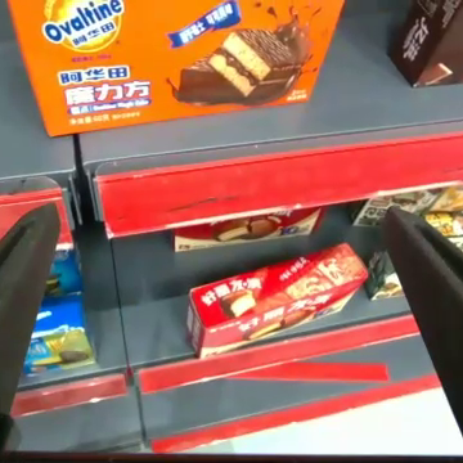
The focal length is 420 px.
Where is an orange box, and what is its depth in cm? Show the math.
Location: (169, 58)
Edge pixels: (26, 68), (319, 68)
Apparent span = 319 − 26 = 293 px
Real span ≈ 17.3 cm
Depth = focal length × real span / apparent span = 420 × 17.3 / 293 = 24.8 cm
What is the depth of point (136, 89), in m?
0.245
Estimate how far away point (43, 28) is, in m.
0.202
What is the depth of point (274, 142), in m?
0.267
